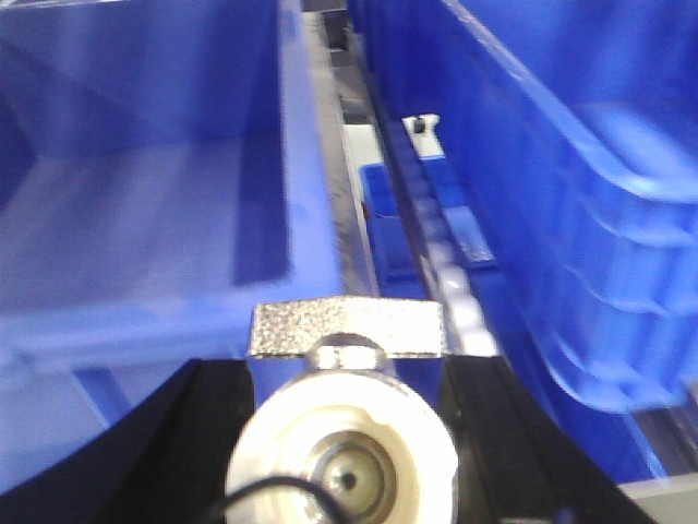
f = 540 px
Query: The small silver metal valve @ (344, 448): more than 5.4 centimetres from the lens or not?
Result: Yes
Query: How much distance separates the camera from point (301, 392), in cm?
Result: 9
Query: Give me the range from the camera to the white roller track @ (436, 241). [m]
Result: 0.49
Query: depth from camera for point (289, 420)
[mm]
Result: 93
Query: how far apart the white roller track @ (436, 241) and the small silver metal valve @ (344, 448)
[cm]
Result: 41
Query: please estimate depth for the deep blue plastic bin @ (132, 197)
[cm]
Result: 57
